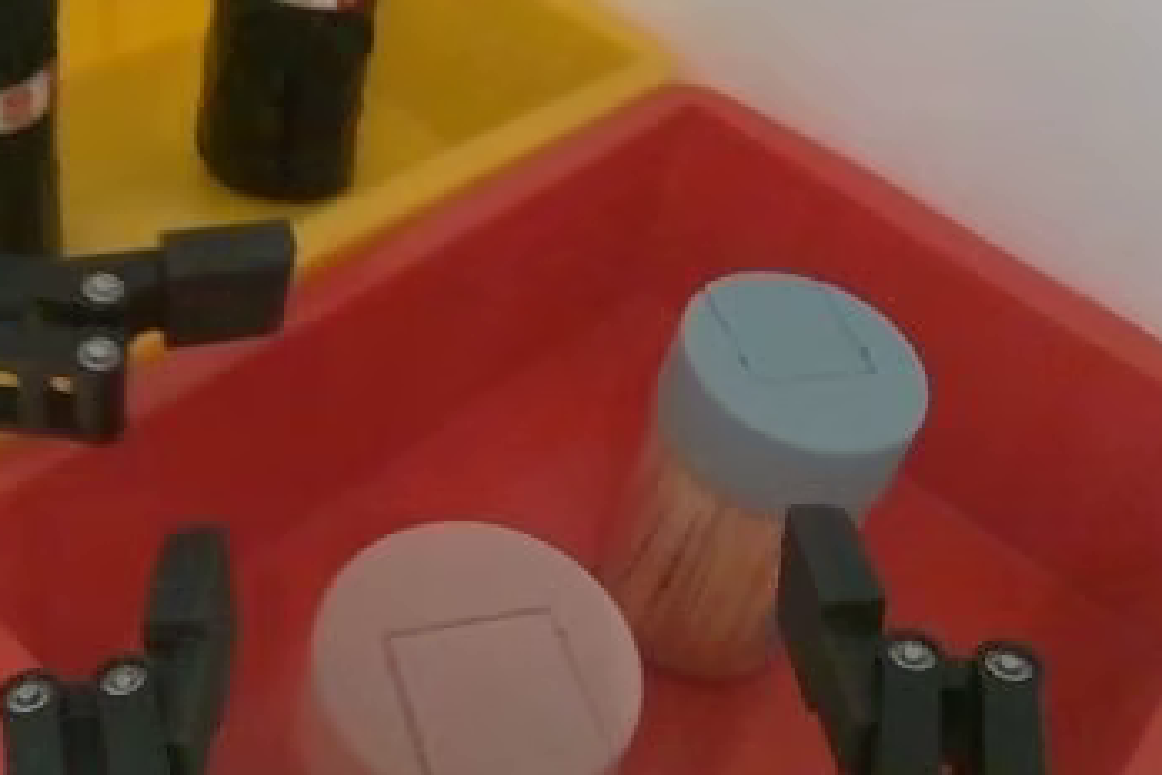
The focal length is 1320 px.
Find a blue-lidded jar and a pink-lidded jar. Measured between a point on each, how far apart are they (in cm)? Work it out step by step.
Blue-lidded jar: at (796, 435), depth ~ 23.5 cm
Pink-lidded jar: at (469, 686), depth ~ 18.4 cm
Offset in the image plane ~ 6.6 cm
Depth offset = 23.5 - 18.4 = 5.1 cm
Total distance = sqrt(offset in the image plane**2 + depth offset**2) = sqrt(6.6**2 + 5.1**2) = 8.3 cm
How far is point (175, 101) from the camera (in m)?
0.405
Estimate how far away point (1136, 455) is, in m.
0.295
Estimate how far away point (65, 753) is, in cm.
13.4
